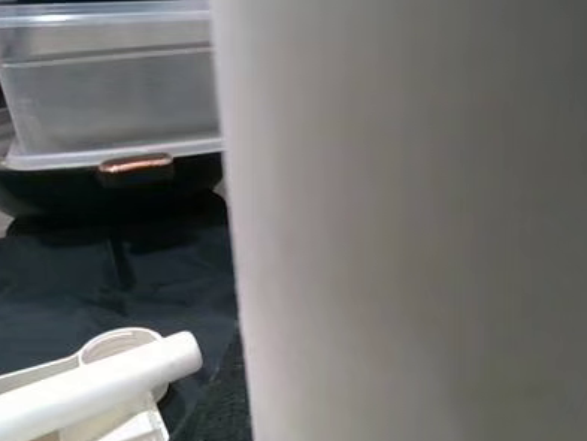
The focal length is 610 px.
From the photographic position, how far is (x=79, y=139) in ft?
1.997

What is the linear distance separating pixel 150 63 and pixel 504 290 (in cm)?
59.1

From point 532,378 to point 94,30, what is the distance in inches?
23.04

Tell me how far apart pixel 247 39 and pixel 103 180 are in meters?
0.564

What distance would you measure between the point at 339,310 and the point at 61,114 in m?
0.597

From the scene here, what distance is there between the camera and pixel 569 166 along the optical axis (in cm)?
4.6

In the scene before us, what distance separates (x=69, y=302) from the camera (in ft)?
1.698

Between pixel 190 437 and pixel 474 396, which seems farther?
pixel 190 437

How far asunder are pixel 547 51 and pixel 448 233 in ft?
0.054

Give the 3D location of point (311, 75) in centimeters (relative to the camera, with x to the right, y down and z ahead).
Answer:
(0.2, -1.2, 5.1)

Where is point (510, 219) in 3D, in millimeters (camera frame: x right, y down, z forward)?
(18, 0, 49)

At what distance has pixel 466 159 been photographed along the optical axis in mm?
48

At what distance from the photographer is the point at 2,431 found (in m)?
0.322

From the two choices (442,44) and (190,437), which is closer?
(442,44)

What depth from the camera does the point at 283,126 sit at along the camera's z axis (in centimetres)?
5.4

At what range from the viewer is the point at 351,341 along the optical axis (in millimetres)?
56

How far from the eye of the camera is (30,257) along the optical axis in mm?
603

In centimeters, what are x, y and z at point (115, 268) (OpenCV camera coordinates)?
(-16.3, 4.5, 57.3)

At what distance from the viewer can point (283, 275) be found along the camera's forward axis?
5.8 centimetres
